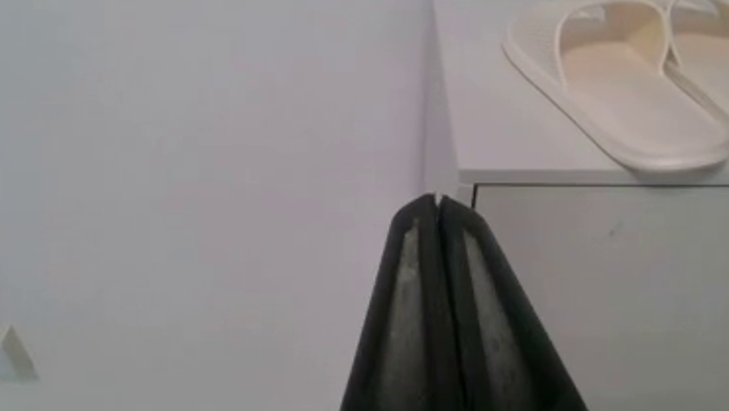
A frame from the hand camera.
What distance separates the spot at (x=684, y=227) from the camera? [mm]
around 326 mm
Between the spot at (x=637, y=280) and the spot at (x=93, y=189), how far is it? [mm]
around 511 mm
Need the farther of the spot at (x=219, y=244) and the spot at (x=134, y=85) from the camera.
the spot at (x=219, y=244)
